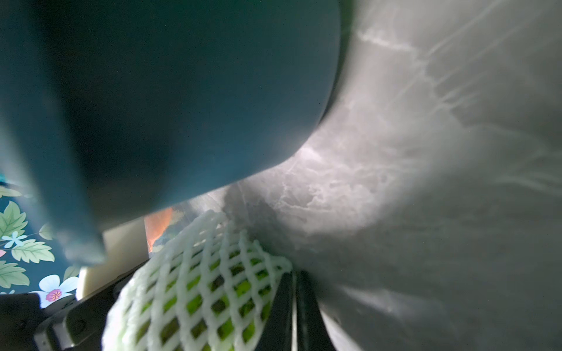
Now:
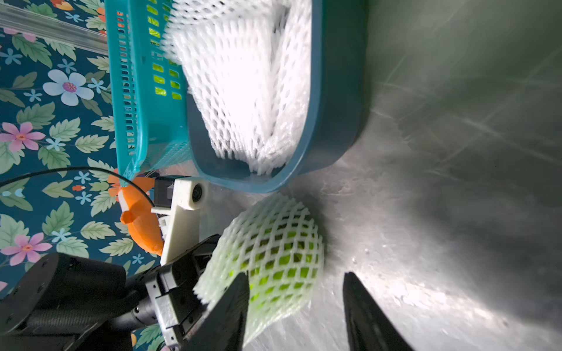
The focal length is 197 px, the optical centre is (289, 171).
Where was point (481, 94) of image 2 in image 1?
out of view
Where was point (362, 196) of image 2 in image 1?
[347, 217]
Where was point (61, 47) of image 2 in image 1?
out of view
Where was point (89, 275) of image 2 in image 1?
moved
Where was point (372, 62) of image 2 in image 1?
out of view
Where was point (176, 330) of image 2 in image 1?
out of view
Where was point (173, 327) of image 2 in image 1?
out of view
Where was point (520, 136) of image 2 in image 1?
out of view
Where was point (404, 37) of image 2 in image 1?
out of view
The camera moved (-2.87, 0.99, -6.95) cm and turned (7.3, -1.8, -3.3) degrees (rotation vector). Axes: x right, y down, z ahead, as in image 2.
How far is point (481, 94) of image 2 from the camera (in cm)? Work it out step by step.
Match in image 1: out of view, so can't triangulate
Depth ≈ 9.4 cm
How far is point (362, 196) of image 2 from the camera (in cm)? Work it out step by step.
Match in image 1: (347, 217)
Lens distortion: small
Corrected for the turn = (347, 217) rotated by (-7.3, 1.8, 3.3) degrees = (353, 249)
Shift in y = 249 - 196 = 53 px
Pixels from centre = 249 - 171 = 78 px
Depth = (focal length * move down - pixels from centre * move ahead) / shift = (197 * 0.99 - 78 * (-6.95)) / 53 = (195.03 - (-542.1)) / 53 = 737.13 / 53 = 13.9 cm
